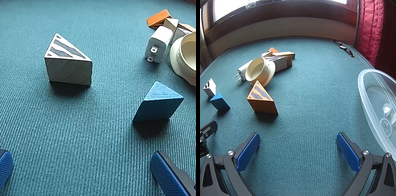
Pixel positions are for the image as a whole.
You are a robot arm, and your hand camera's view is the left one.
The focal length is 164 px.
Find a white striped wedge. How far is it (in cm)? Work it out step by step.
Position in the image: (67, 64)
Edge pixels: (44, 56), (92, 61)
Size in pixels = sqrt((92 - 44)^2 + (61 - 56)^2) = 48 px
Real size: about 3.9 cm
Depth = focal length * real size / size in pixels = 164 * 3.9 / 48 = 13.3 cm
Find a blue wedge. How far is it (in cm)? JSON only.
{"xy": [158, 104], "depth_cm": 10.7}
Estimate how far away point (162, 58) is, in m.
0.159
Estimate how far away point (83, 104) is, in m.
0.136
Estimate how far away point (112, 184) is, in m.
0.099
